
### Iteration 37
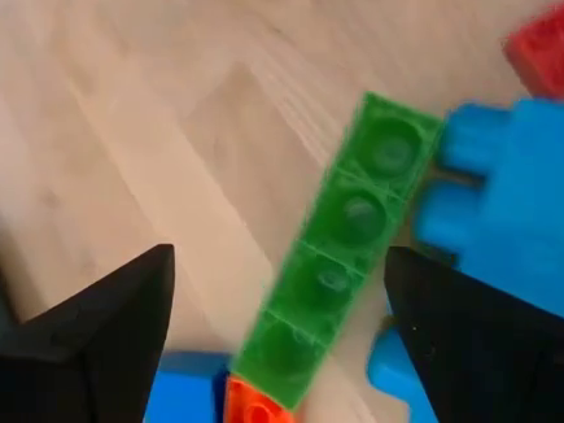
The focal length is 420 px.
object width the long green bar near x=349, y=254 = 0.03 m
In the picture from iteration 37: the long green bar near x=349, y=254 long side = 0.13 m

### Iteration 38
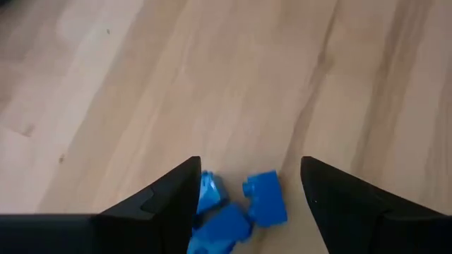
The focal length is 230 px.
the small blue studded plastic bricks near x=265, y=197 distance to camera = 0.15 m
